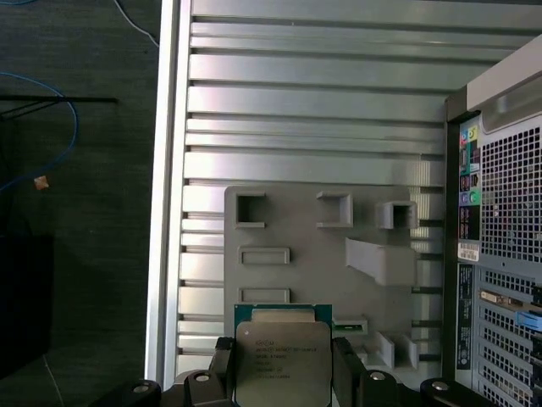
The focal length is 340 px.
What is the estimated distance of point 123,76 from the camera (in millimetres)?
1246

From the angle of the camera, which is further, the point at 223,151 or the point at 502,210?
the point at 223,151

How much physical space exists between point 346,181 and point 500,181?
0.15 metres

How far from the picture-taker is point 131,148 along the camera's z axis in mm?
1237

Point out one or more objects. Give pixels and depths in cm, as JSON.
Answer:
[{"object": "cpu", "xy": [281, 360], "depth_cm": 14.4}, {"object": "computer case", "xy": [500, 255], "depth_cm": 31.4}, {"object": "grey holder", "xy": [313, 275], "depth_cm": 38.8}]

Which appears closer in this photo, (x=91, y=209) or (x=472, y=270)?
(x=472, y=270)

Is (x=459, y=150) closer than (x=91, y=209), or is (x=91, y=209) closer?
(x=459, y=150)

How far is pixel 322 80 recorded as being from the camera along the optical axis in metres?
0.40

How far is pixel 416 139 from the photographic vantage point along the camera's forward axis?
401mm

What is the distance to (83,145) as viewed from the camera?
1.24 metres

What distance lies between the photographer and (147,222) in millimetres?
1227

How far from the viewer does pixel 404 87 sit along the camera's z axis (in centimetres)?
40.2

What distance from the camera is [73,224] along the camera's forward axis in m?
1.22

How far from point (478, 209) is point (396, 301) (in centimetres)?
13.4

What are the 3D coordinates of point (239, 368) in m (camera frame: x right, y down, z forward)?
(-0.014, 0.070, 0.145)

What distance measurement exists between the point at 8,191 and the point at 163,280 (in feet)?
3.90

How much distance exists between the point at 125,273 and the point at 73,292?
20.5 cm

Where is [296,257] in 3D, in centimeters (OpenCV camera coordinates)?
(2.9, 5.7, 38.8)
